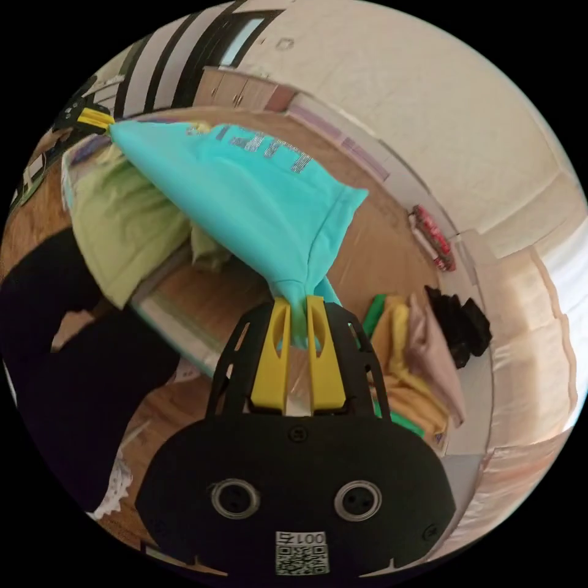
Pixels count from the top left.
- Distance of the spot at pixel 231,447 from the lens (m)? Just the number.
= 0.04
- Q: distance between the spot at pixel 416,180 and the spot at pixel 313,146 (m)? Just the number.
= 1.21
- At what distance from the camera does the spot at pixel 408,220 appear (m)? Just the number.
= 1.43
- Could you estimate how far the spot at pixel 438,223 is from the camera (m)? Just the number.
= 1.48
